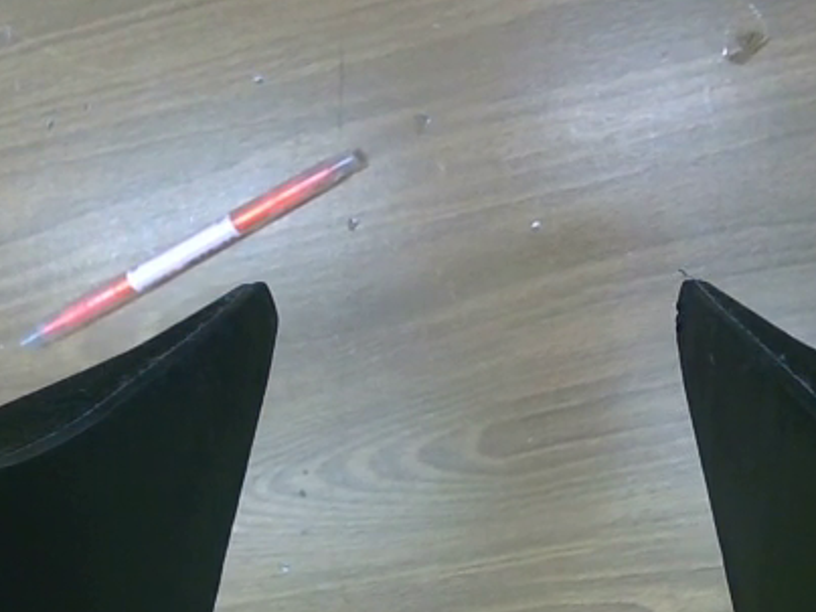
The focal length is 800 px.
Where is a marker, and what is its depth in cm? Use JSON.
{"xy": [329, 173], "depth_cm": 30.6}
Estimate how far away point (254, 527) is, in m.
0.315
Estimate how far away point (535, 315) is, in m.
0.304
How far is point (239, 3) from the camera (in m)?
0.314
